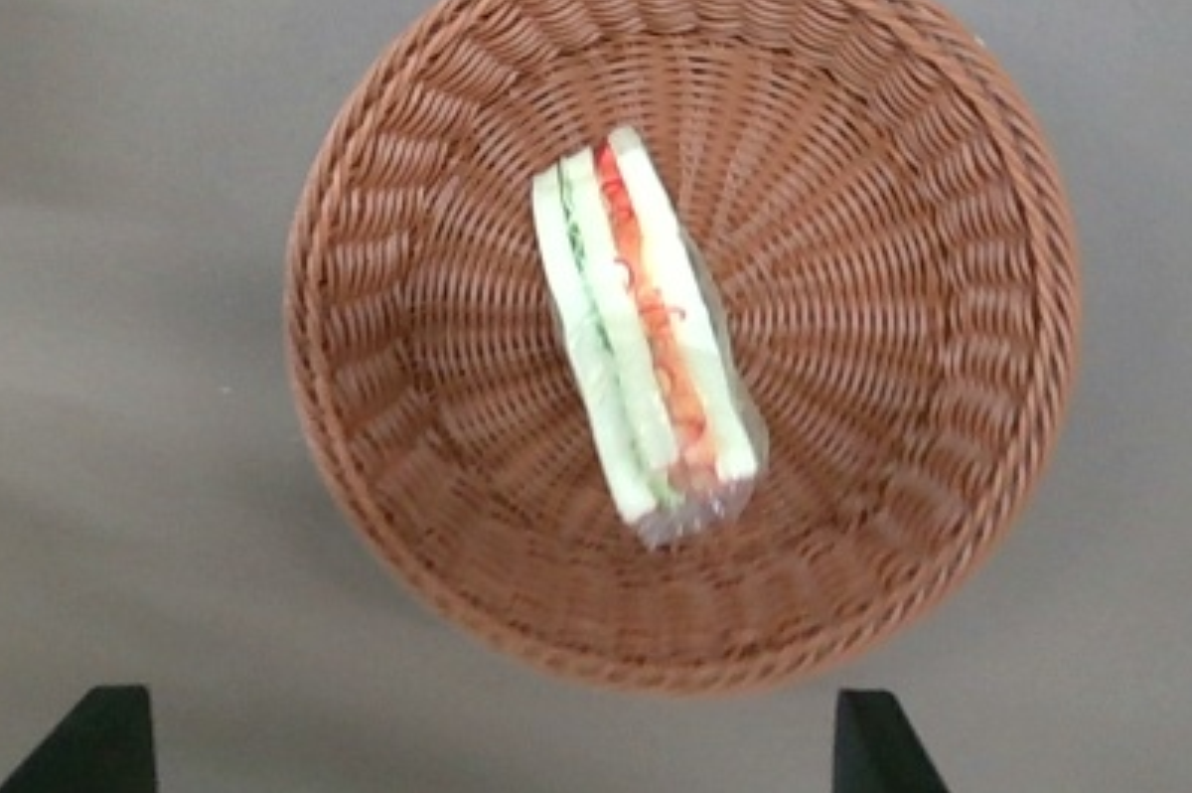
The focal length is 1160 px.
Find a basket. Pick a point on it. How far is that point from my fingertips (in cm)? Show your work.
Where the fingertips would meet: at (503, 705), depth ≈ 16.3 cm
Basket: at (910, 141), depth ≈ 44.7 cm
Forward = object depth - fingertip depth = 44.7 - 16.3 = 28.4 cm
Right of the fingertips ≈ 13.6 cm
Down from the fingertips ≈ -12.7 cm
Total distance = sqrt(forward^2 + right^2 + down^2) = sqrt(28.4^2 + 13.6^2 + (-12.7)^2) = 34.0 cm
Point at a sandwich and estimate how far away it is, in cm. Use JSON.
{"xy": [642, 335], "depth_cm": 39.1}
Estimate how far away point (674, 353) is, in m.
0.386
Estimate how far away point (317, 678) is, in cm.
52.3
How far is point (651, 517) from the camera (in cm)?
36.2
